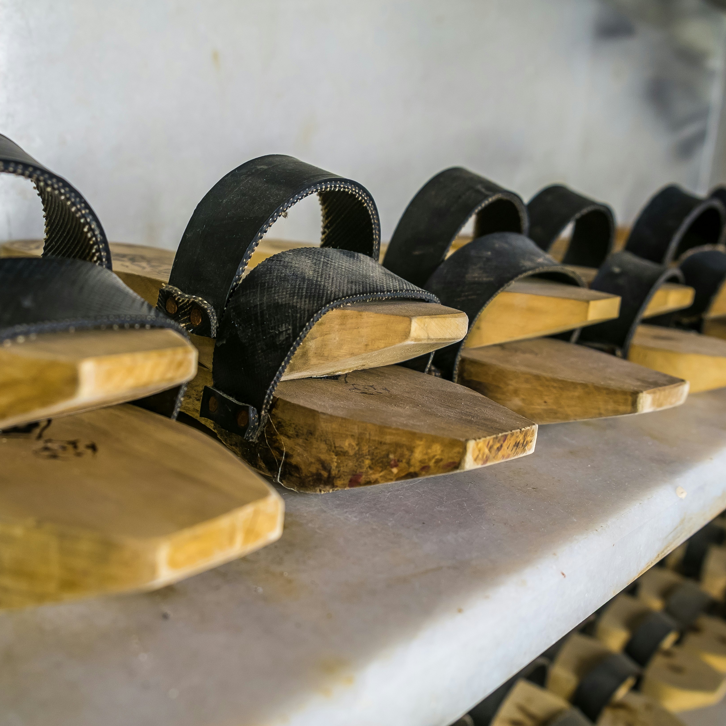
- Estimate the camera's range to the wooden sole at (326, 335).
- 46.1 centimeters.
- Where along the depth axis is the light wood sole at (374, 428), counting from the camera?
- 43.0 centimeters.
